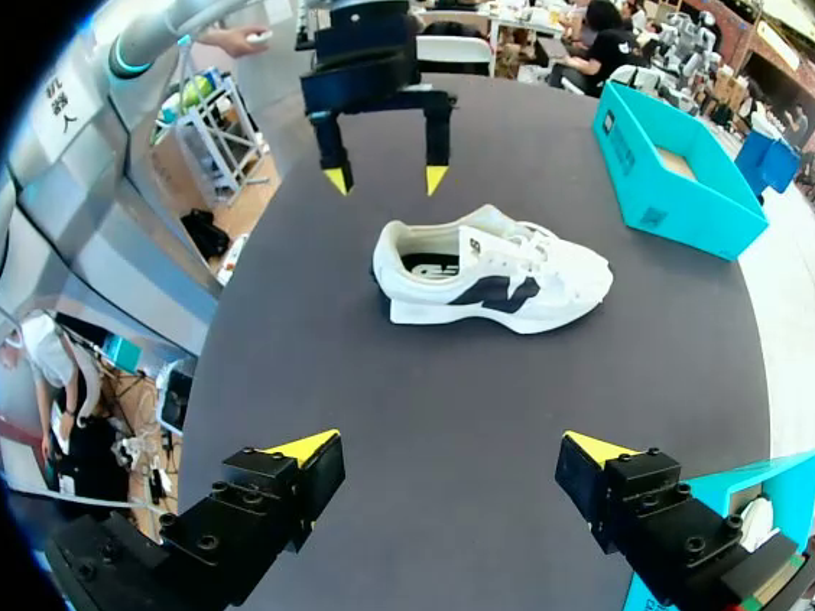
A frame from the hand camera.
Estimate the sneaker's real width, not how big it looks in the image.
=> Around 13 cm, I'd say.
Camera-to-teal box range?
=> The depth is 32 cm.
